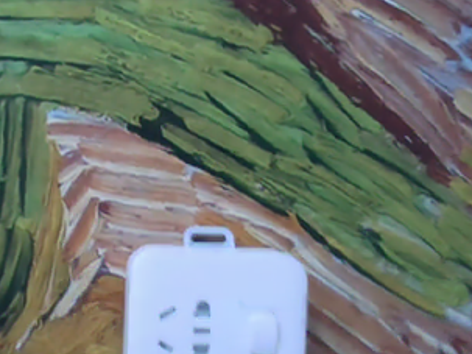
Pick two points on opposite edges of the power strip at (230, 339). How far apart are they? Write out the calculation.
Real size ≈ 7.3 cm
Endpoints: (125, 336), (305, 342)
Apparent size = √((305 - 125)² + (342 - 336)²) = 180 px
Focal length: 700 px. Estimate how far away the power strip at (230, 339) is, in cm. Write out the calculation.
Depth = focal length · real size / apparent size = 700 · 7.3 / 180 = 28.4 cm
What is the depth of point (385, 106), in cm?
31.3
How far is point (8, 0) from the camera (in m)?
0.29
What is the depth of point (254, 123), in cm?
30.8
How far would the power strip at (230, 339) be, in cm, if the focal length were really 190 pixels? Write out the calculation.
Depth = focal length · real size / apparent size = 190 · 7.3 / 180 = 7.7 cm
